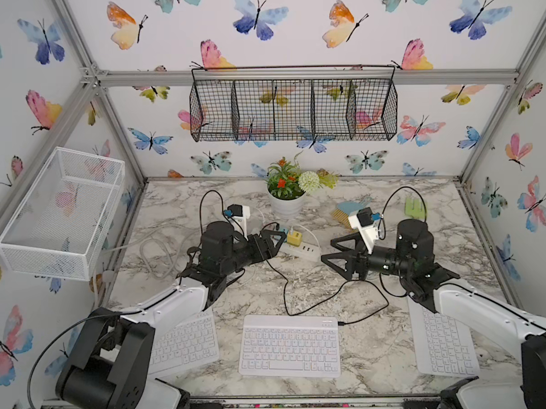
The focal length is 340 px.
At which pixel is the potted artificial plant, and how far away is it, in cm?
(287, 187), 100.6 cm
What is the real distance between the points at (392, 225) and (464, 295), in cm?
54.5
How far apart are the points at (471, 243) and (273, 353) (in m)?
0.692
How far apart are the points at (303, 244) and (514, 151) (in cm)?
68.5
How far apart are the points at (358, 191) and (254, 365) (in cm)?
67.1
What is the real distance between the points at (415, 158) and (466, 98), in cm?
24.7
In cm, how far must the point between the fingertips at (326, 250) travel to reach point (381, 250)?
12.7
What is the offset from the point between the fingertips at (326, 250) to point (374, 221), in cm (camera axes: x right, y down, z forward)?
9.4, -6.8, -7.1
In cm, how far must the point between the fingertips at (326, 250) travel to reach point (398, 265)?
16.9
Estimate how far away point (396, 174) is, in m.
1.273
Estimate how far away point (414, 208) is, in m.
1.142
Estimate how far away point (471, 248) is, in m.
1.047
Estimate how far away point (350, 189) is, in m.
1.211
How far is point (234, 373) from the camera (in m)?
0.822
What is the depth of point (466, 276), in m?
0.986
